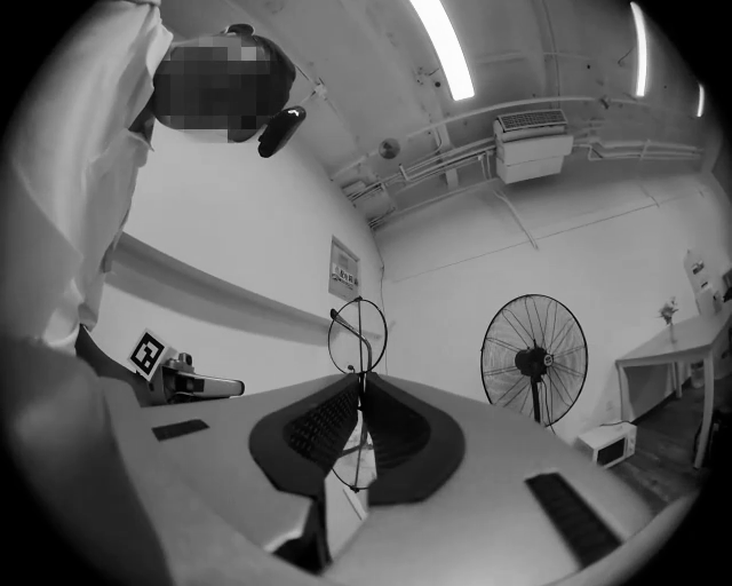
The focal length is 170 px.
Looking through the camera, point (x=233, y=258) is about 0.69 meters away.
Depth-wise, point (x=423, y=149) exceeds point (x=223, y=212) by 1.03 meters.
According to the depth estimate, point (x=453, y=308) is 1.71 meters from the camera.
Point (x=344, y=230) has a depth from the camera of 1.76 meters.
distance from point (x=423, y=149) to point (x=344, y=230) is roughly 1.40 meters
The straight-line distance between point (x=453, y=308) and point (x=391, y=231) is 1.44 meters.
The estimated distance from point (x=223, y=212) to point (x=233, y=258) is 0.25 meters.
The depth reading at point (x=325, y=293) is 1.22 meters.
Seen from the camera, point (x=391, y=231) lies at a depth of 2.51 meters.
